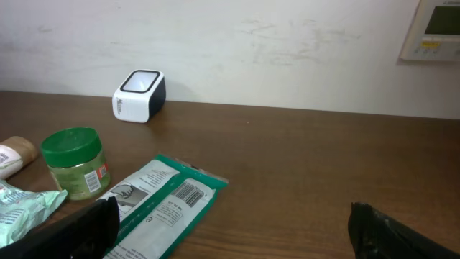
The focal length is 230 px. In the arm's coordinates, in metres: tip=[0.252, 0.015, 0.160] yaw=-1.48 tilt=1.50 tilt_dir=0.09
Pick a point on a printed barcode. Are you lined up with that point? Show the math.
Printed barcode: pixel (187, 193)
Spot straight below the gripper: below the picture
Gap right in the picture ≈ -0.054 m
Gap up in the picture ≈ 0.175 m
Picture right, in the arm's axes = (cos(yaw), sin(yaw)) = (cos(-1.48), sin(-1.48)) = (0.091, -0.996)
Picture up, in the arm's axes = (-sin(yaw), cos(yaw)) = (0.996, 0.091)
Move = gap right · picture right + gap up · picture up = -0.054 · (0.091, -0.996) + 0.175 · (0.996, 0.091) = (0.169, 0.070) m
Goal = tip + move = (0.252, 0.015) + (0.169, 0.070) = (0.421, 0.085) m
Distance to move = √(0.169² + 0.070²) = 0.183 m
Lined up (within 0.02 m)? 0.183 ≥ 0.02, so no
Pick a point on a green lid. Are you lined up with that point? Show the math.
Green lid: pixel (70, 147)
Spot straight below the gripper: below the picture
Gap right in the picture ≈ -0.198 m
Gap up in the picture ≈ 0.177 m
Picture right, in the arm's axes = (cos(yaw), sin(yaw)) = (cos(-1.48), sin(-1.48)) = (0.091, -0.996)
Picture up, in the arm's axes = (-sin(yaw), cos(yaw)) = (0.996, 0.091)
Move = gap right · picture right + gap up · picture up = -0.198 · (0.091, -0.996) + 0.177 · (0.996, 0.091) = (0.158, 0.213) m
Goal = tip + move = (0.252, 0.015) + (0.158, 0.213) = (0.410, 0.228) m
Distance to move = √(0.158² + 0.213²) = 0.265 m
Lined up (within 0.02 m)? 0.265 ≥ 0.02, so no
